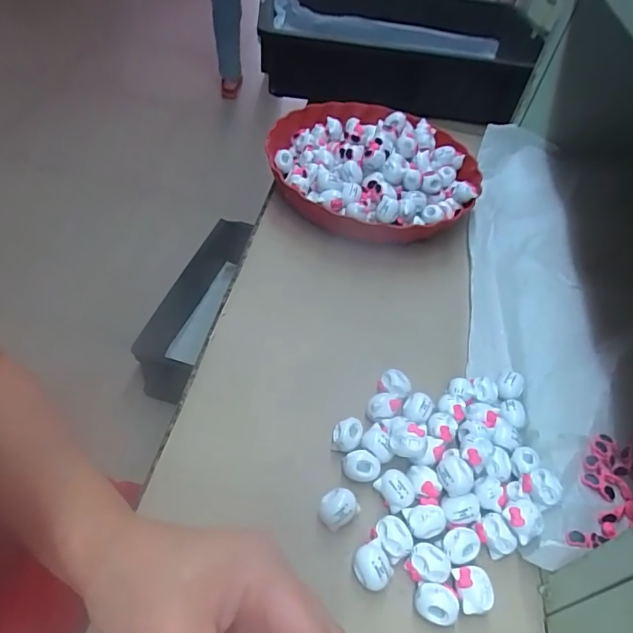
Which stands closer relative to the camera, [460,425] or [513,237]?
[460,425]

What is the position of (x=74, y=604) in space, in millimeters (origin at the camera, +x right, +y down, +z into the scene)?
(-139, 166, 285)

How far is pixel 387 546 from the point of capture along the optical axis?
314mm

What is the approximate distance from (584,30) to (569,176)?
0.159m

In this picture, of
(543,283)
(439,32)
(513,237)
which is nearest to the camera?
(543,283)

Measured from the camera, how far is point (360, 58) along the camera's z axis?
0.655 meters

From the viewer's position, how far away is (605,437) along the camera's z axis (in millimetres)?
372

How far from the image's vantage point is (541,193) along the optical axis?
59.3 centimetres

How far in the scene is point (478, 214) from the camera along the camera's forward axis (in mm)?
568

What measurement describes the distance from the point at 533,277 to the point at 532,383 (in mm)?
127

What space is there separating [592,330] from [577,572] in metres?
0.233

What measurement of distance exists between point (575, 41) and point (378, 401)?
497 mm

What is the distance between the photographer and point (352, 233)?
512 mm

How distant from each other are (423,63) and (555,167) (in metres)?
0.215

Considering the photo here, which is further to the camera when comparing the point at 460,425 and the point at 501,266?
the point at 501,266

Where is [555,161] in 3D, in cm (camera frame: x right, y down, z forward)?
(30.3, -19.6, 62.5)

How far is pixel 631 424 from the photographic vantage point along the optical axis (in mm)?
387

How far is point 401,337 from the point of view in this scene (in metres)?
0.466

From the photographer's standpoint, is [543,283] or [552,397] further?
[543,283]

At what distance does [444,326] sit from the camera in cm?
47.8

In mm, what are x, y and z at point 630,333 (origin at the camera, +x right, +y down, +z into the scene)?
(286, 15, 451)

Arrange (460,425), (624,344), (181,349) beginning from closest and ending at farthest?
(460,425), (624,344), (181,349)

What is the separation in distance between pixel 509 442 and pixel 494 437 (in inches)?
0.48
